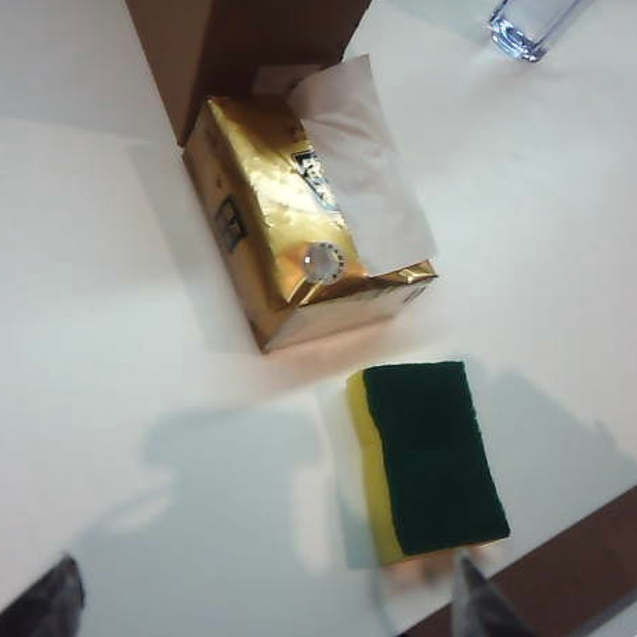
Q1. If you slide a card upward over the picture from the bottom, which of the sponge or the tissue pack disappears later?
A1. the tissue pack

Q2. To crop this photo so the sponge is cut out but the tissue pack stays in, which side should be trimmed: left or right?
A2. right

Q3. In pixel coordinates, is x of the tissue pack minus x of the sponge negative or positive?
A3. negative

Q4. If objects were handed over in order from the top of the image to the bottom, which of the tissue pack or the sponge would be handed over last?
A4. the sponge

